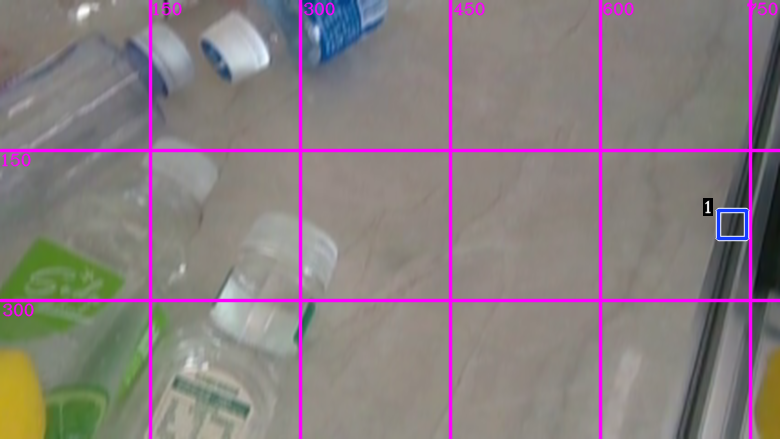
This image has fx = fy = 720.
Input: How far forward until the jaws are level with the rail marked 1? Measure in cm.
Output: 25.3
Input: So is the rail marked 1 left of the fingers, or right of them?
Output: right
